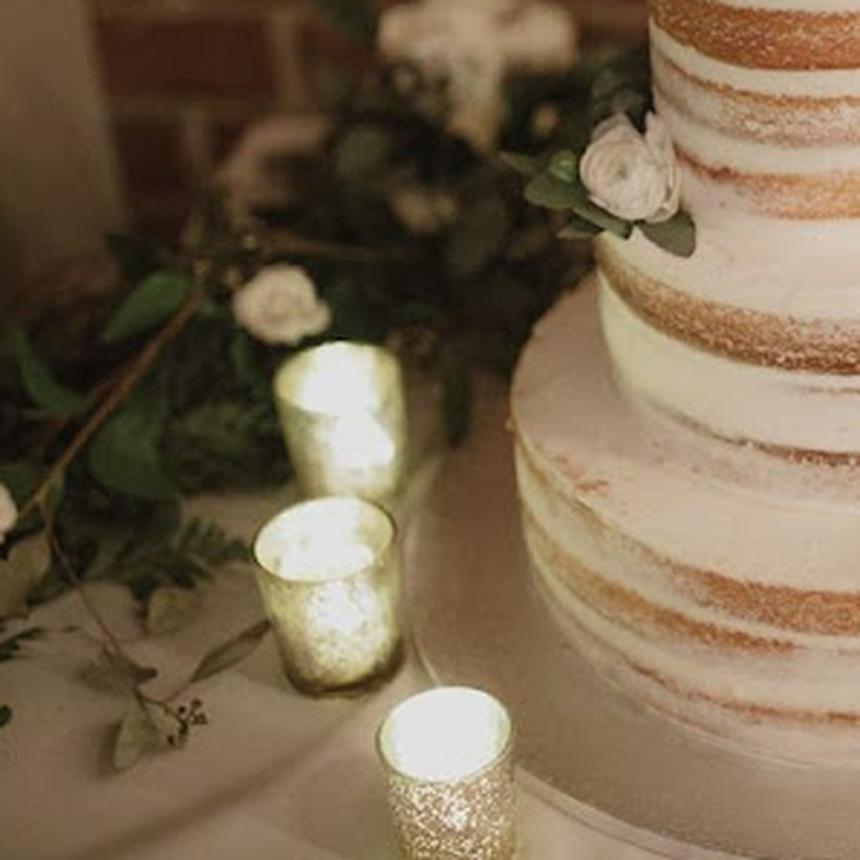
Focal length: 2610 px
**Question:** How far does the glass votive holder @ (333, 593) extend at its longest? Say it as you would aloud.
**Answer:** Seventy-eight millimetres

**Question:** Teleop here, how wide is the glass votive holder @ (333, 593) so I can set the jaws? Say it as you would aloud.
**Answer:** Fifty-three millimetres

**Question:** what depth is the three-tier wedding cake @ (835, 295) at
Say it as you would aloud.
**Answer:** Nine hundred forty-six millimetres

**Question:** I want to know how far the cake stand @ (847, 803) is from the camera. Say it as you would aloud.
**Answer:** Nine hundred eighty-five millimetres

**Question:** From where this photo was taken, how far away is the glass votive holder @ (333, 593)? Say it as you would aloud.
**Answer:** One thousand seventeen millimetres

